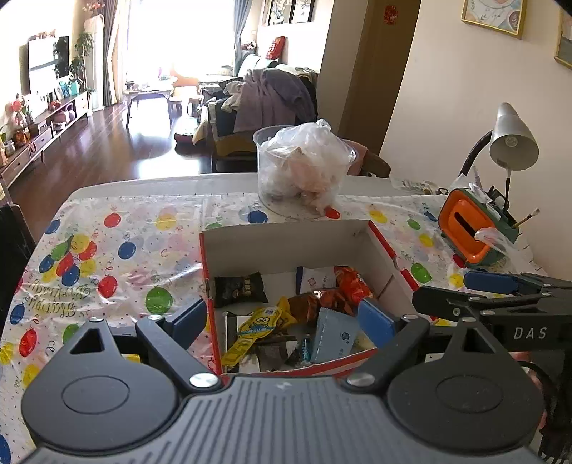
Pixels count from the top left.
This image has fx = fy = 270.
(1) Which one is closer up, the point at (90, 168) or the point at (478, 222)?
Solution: the point at (478, 222)
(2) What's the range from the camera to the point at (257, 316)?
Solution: 14.1in
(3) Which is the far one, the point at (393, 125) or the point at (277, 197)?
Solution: the point at (393, 125)
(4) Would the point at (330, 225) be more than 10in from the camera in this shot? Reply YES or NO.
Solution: YES
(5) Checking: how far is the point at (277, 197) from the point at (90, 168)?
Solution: 95.7in
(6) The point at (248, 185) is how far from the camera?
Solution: 26.2in
